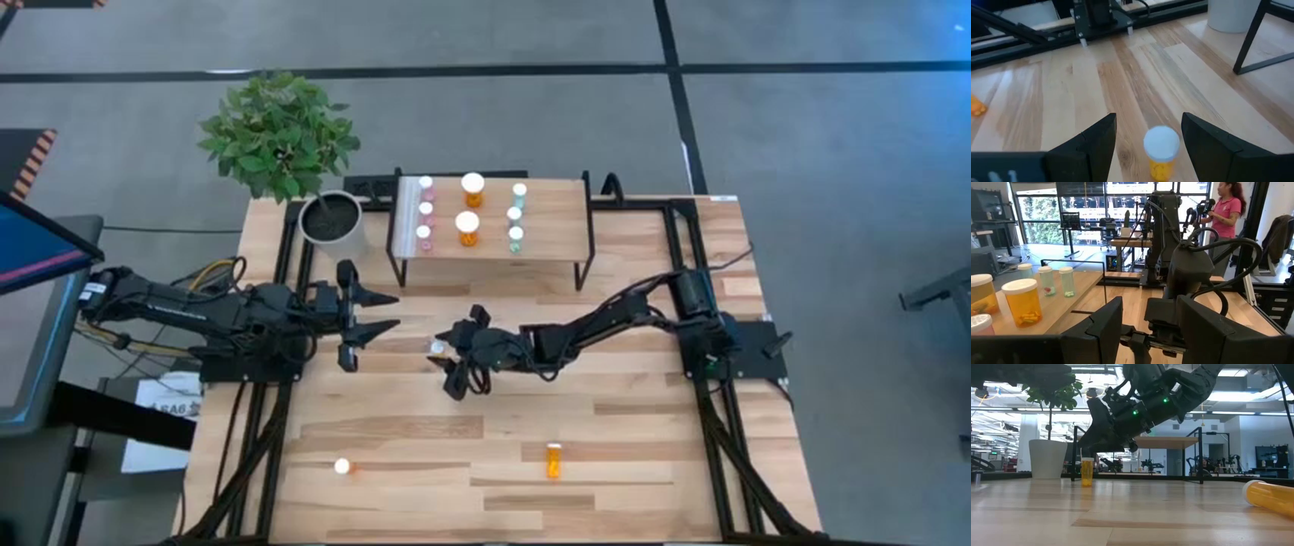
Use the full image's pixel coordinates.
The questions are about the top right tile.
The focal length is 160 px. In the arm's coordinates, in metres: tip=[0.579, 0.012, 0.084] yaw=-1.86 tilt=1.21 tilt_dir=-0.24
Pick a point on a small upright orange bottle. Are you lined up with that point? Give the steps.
Small upright orange bottle: pixel (1161, 153)
Where the gripper would land, going straight down: (1151, 136)
Gap right in the picture ≈ 0.006 m
Gap up in the picture ≈ -0.013 m
Picture right, in the arm's axes = (cos(yaw), sin(yaw)) = (cos(-1.86), sin(-1.86)) = (-0.285, -0.958)
Picture up, in the arm's axes = (-sin(yaw), cos(yaw)) = (0.958, -0.285)
Move = gap right * picture right + gap up * picture up = 0.006 * (-0.285, -0.958) + (-0.013) * (0.958, -0.285) = (-0.014, -0.002) m
New position = tip + move = (0.579, 0.012) + (-0.014, -0.002) = (0.565, 0.010) m
Length of the move = sqrt((-0.014)^2 + (-0.002)^2) = 0.014 m
Lined up (within 0.02 m)? 0.014 < 0.02, so yes
